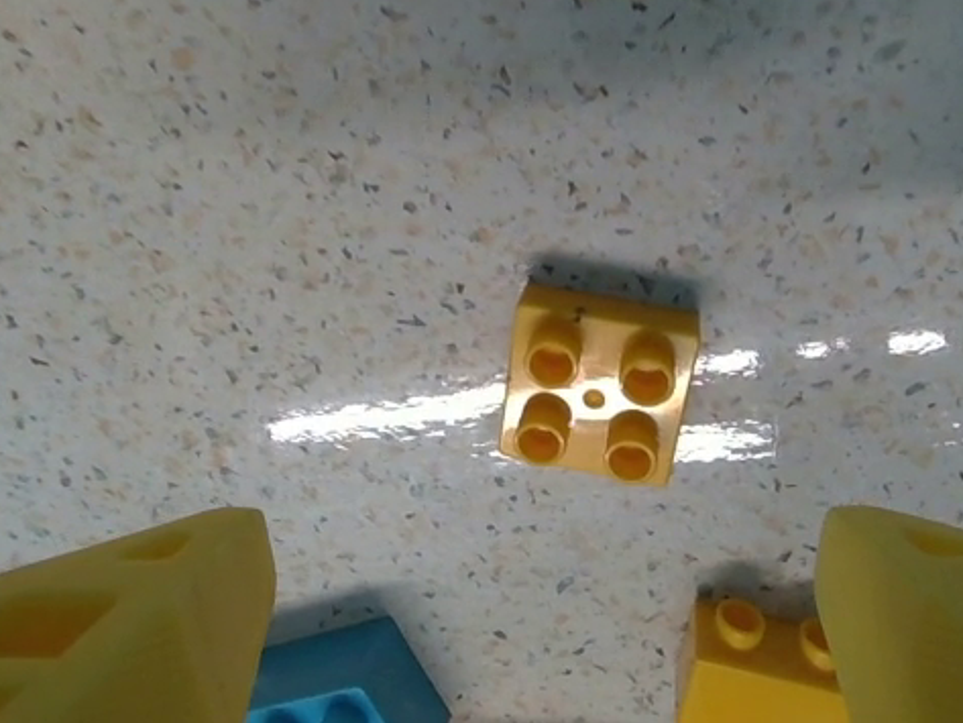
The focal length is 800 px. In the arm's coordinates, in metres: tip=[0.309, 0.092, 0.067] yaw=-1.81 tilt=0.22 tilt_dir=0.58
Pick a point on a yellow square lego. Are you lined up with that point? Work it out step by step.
Yellow square lego: pixel (756, 671)
Going straight down, the gripper lands at: (583, 374)
Error right in the picture ≈ 0.033 m
Error up in the picture ≈ -0.061 m
Picture right, in the arm's axes = (cos(yaw), sin(yaw)) = (cos(-1.81), sin(-1.81)) = (-0.237, -0.972)
Picture up, in the arm's axes = (-sin(yaw), cos(yaw)) = (0.972, -0.237)
Move = error right × picture right + error up × picture up = 0.033 × (-0.237, -0.972) + (-0.061) × (0.972, -0.237) = (-0.067, -0.018) m
Target = tip + move = (0.309, 0.092) + (-0.067, -0.018) = (0.242, 0.074) m
Distance to move = √((-0.067)² + (-0.018)²) = 0.069 m
Lined up (within 0.02 m)? 0.069 ≥ 0.02, so no
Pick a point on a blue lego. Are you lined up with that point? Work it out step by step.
Blue lego: pixel (353, 679)
Going straight down, the gripper lands at: (583, 374)
Error right in the picture ≈ -0.047 m
Error up in the picture ≈ -0.073 m
Picture right, in the arm's axes = (cos(yaw), sin(yaw)) = (cos(-1.81), sin(-1.81)) = (-0.237, -0.972)
Picture up, in the arm's axes = (-sin(yaw), cos(yaw)) = (0.972, -0.237)
Move = error right × picture right + error up × picture up = -0.047 × (-0.237, -0.972) + (-0.073) × (0.972, -0.237) = (-0.060, 0.063) m
Target = tip + move = (0.309, 0.092) + (-0.060, 0.063) = (0.249, 0.155) m
Distance to move = √((-0.060)² + 0.063²) = 0.087 m
Lined up (within 0.02 m)? 0.087 ≥ 0.02, so no
